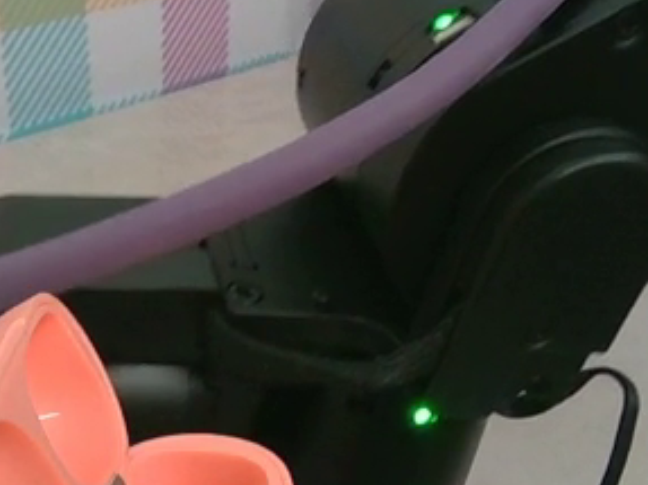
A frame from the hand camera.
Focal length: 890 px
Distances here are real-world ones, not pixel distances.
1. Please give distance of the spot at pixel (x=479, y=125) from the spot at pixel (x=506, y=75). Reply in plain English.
Somewhere around 0.008 metres.
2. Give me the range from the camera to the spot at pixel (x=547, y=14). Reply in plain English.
Approximately 0.149 metres.
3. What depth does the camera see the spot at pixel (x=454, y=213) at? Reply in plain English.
The depth is 0.152 metres.
